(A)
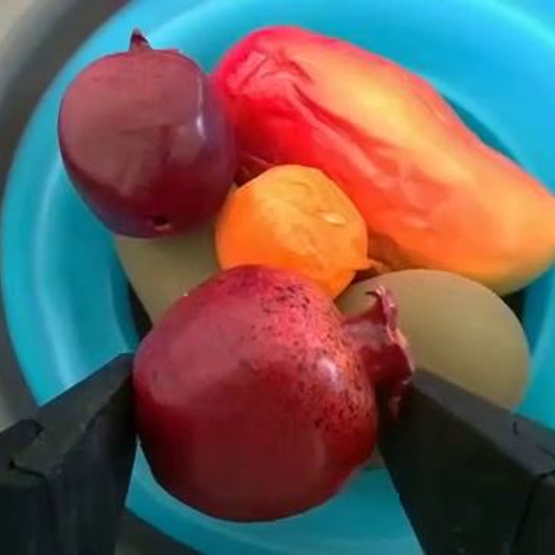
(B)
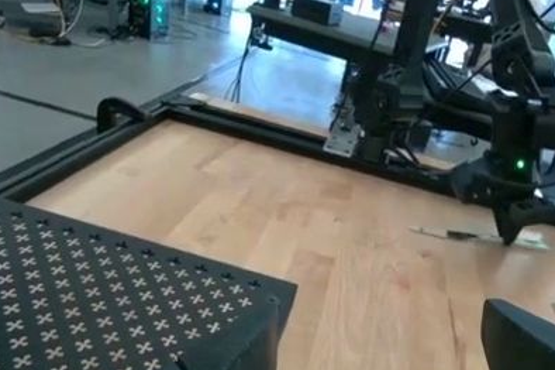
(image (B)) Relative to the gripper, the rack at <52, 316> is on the left.
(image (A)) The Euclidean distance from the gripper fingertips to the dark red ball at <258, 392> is 0.026 m.
